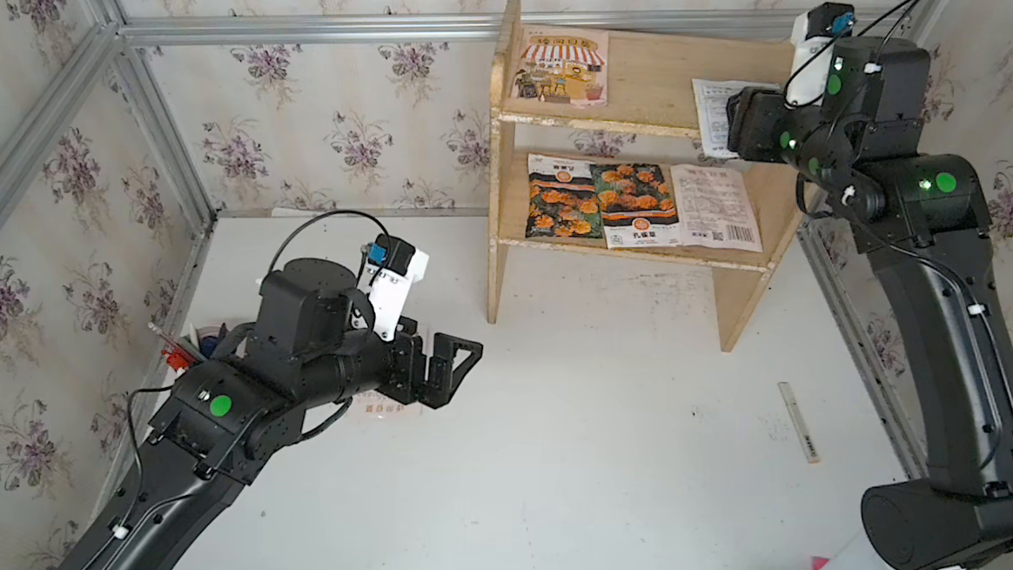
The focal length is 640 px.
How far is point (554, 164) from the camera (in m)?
0.991
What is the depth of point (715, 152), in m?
0.695
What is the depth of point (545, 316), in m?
1.082
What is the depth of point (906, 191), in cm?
45.2
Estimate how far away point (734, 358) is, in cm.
103.3
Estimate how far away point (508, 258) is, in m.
1.170
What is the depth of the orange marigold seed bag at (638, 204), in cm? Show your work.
Edges: (600, 209), (675, 199)
True span ~ 11.5 cm
Span in the image = sqrt((675 - 600)**2 + (209 - 199)**2) = 76 px
Distance = focal length * true span / span in the image = 640 * 11.5 / 76 = 96.8 cm
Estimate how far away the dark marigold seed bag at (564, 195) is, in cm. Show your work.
Edges: (526, 195), (601, 195)
True span ~ 11.4 cm
Span in the image = 601 - 526 = 75 px
Distance = focal length * true span / span in the image = 640 * 11.4 / 75 = 97.3 cm
